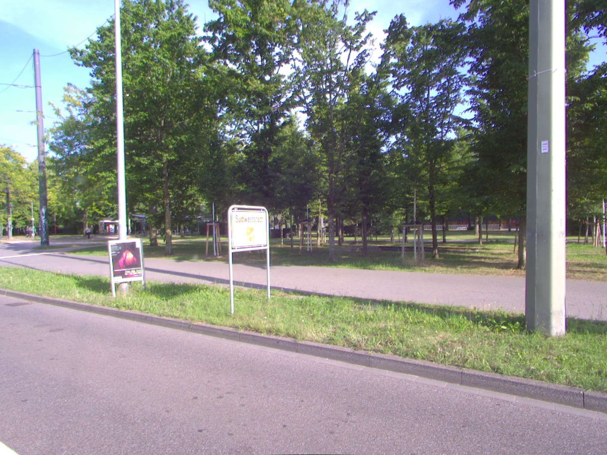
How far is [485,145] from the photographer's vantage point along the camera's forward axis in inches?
374

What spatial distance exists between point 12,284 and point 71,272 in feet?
6.67

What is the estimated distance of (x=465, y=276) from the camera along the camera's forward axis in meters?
9.12

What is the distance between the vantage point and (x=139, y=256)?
837 centimetres

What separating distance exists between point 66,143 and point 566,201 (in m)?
24.4

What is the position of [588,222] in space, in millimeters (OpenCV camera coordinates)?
(6987, -109, 9002)

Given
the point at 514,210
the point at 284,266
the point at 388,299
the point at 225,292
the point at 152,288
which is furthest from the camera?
the point at 284,266

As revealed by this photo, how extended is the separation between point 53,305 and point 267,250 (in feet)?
16.7

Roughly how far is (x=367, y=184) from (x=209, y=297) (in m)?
10.4

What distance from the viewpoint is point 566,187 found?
4.52m

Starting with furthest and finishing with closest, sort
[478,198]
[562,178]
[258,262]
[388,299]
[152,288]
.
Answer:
[258,262] → [478,198] → [152,288] → [388,299] → [562,178]

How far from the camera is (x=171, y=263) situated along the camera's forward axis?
1363 cm

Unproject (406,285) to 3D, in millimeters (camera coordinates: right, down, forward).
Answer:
(2244, 1228, 8085)

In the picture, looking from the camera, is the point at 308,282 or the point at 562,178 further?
the point at 308,282

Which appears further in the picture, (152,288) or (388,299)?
(152,288)

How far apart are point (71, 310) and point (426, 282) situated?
7552 millimetres

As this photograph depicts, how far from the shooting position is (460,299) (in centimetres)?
665

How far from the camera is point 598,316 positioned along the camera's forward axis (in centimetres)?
528

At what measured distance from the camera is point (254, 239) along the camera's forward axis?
6.57 metres

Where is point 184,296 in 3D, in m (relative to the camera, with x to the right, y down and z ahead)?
(-2.42, 1.35, 7.56)

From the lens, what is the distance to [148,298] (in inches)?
298

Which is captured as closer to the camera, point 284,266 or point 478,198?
point 478,198

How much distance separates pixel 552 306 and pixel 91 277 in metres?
10.7
